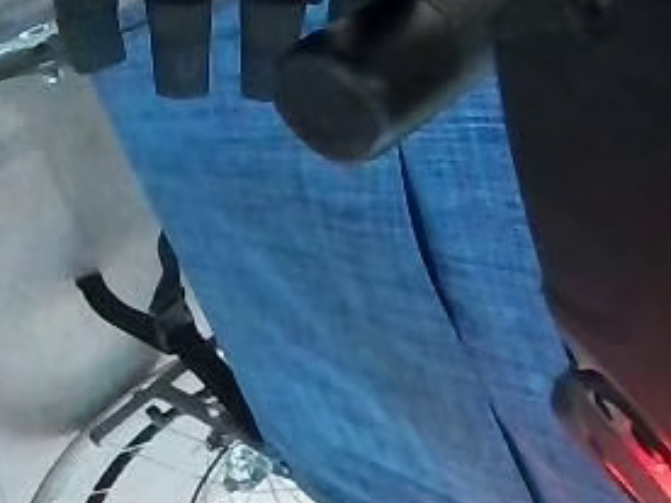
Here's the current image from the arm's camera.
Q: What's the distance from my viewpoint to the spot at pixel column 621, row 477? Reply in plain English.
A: The spot at pixel column 621, row 477 sits about 88 mm away.
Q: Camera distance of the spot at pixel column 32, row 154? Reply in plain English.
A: 820 mm or so.
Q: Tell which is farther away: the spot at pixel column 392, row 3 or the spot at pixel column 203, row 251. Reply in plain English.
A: The spot at pixel column 203, row 251 is farther.
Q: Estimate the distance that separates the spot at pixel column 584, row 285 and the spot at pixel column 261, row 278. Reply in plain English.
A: ~410 mm
